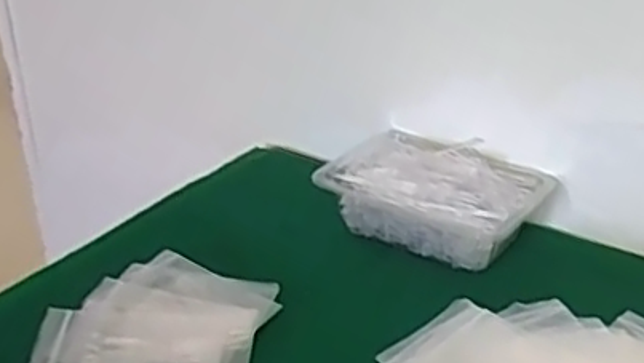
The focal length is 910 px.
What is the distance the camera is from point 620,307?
0.643 m

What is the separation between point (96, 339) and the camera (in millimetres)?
631

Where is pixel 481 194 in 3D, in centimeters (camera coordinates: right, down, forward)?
(13.1, 1.0, 73.6)

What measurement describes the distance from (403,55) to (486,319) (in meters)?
0.438

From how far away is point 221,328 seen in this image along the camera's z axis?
646 mm

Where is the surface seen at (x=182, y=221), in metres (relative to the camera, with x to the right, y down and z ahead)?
(-0.116, 0.035, 0.795)

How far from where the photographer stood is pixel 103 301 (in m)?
0.676

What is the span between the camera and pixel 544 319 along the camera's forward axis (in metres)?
0.604

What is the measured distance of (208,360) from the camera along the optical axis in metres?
0.620

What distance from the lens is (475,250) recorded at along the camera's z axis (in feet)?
2.307

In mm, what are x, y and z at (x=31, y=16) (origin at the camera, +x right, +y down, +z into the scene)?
(-304, -172, 1042)

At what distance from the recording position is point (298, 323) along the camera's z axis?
0.650 m

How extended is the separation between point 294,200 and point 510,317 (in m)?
0.267

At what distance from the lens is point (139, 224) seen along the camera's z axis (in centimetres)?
79.3

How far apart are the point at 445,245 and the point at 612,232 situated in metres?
0.162

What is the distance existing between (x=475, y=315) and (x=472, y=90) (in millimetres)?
295

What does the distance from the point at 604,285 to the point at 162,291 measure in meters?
0.332
